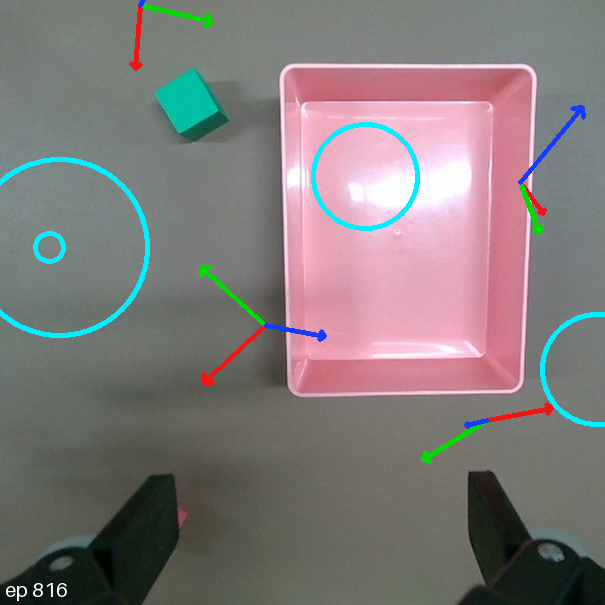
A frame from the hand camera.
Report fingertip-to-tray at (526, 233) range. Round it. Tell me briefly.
39 centimeters away.
